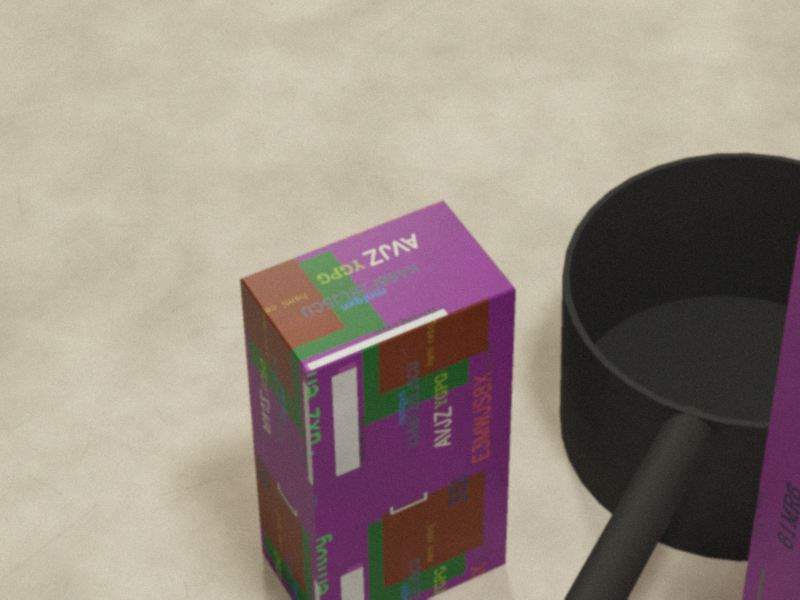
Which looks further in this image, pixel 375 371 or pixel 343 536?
pixel 343 536

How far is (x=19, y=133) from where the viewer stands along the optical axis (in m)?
1.269

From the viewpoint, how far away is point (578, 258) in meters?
1.086

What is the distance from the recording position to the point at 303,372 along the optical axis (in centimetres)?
91.1

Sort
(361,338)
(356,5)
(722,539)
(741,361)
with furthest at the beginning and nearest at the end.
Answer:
(356,5) → (741,361) → (722,539) → (361,338)

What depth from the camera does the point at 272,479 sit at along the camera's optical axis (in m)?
1.009

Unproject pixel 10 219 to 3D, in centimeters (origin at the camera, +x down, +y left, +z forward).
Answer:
(-4.1, 20.0, 122.3)

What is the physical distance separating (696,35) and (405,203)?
0.687ft

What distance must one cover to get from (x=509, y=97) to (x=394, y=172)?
85 millimetres

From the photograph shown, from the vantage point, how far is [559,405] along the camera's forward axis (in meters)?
1.132

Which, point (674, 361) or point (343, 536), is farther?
point (674, 361)

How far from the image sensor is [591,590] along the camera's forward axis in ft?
2.989

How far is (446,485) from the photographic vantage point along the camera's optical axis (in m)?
1.003

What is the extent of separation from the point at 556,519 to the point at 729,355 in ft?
0.429

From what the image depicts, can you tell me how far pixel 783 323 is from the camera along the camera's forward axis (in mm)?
1162

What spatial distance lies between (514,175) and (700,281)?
128 millimetres

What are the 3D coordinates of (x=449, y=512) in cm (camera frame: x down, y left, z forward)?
(9.1, -2.1, 101.7)
